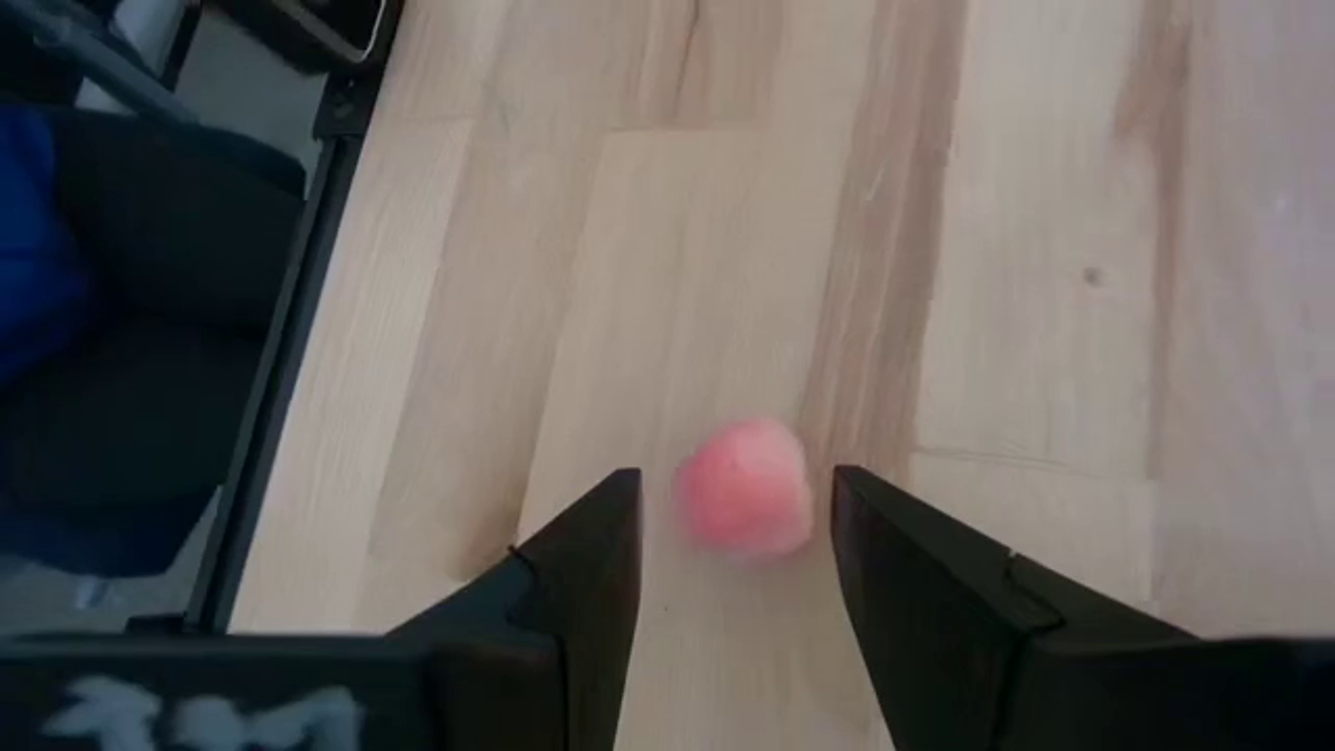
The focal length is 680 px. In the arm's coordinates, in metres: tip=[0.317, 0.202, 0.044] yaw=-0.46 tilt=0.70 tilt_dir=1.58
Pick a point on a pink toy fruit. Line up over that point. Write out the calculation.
Pink toy fruit: pixel (745, 491)
Going straight down, the gripper lands at: (781, 507)
Gap right in the image ≈ -0.008 m
Gap up in the image ≈ 0.004 m
Image right, in the arm's axes = (cos(yaw), sin(yaw)) = (cos(-0.46), sin(-0.46)) = (0.896, -0.444)
Image up, in the arm's axes = (-sin(yaw), cos(yaw)) = (0.444, 0.896)
Move = gap right * image right + gap up * image up = -0.008 * (0.896, -0.444) + 0.004 * (0.444, 0.896) = (-0.005, 0.007) m
Goal = tip + move = (0.317, 0.202) + (-0.005, 0.007) = (0.312, 0.209) m
Distance to move = sqrt((-0.005)^2 + 0.007^2) = 0.009 m
Lined up already (within 0.02 m)? 0.009 < 0.02, so yes
